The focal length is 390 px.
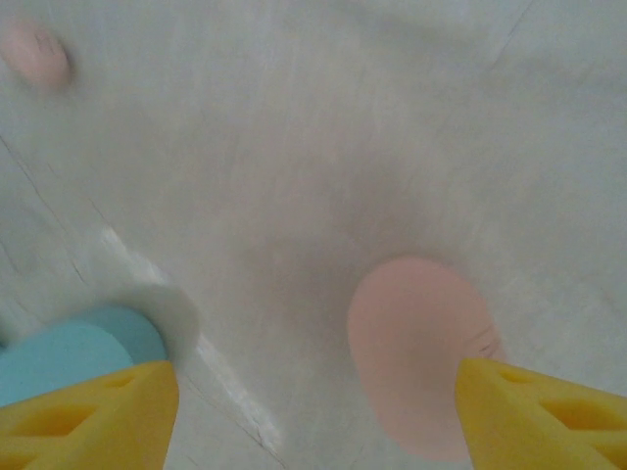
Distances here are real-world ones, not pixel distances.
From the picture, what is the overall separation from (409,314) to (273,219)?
0.178 feet

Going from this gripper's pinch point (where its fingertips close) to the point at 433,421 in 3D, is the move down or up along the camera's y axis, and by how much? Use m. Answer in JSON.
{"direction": "down", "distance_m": 0.025}

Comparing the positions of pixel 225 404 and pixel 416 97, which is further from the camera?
pixel 225 404

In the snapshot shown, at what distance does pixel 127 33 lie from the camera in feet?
0.423

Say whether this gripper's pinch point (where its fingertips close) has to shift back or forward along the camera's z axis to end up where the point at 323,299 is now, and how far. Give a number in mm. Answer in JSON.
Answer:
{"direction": "forward", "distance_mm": 40}

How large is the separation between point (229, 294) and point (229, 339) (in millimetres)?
17

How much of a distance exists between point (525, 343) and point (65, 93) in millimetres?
180

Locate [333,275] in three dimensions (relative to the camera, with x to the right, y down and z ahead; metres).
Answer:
(0.008, 0.013, 0.132)

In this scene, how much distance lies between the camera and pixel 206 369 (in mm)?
141

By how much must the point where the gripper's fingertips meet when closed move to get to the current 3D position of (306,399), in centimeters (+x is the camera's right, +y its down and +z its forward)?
(-0.3, 2.4, 4.6)

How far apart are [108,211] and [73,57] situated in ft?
0.178

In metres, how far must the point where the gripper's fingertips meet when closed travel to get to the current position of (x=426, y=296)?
0.049

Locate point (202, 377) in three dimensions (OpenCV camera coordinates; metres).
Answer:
(-0.040, 0.052, 0.142)

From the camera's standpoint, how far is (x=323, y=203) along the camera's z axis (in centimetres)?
12.9

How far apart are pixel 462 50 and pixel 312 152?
2.21 inches

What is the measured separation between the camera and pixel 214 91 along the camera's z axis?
0.421 feet

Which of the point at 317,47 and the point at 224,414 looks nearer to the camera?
the point at 317,47

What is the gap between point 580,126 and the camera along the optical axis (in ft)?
0.384

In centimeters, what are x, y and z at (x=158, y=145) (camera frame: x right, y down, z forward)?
(-5.2, -3.2, 13.3)

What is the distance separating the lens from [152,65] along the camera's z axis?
12.9 cm

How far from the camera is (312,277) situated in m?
0.133

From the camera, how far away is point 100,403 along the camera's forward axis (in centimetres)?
7.0

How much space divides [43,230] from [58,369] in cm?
5.3

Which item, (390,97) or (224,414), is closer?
(390,97)

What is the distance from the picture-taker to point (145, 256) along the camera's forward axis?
0.139 meters
